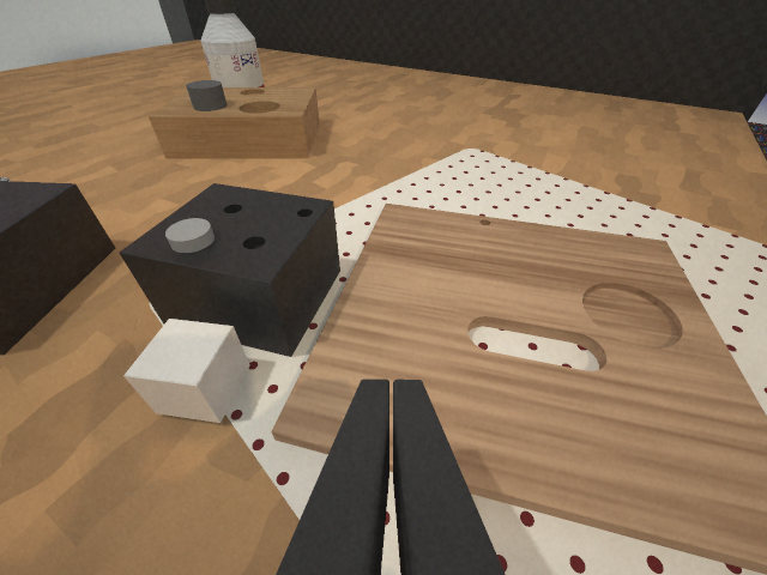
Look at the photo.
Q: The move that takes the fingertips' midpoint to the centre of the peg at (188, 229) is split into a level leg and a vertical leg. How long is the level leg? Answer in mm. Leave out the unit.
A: 131
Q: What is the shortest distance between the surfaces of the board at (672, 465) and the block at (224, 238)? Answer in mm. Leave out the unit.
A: 11
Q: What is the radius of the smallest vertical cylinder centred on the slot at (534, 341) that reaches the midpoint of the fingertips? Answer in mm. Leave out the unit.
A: 100
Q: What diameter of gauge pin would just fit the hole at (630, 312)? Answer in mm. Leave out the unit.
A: 51
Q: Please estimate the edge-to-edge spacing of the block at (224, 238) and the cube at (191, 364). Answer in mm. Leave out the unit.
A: 11
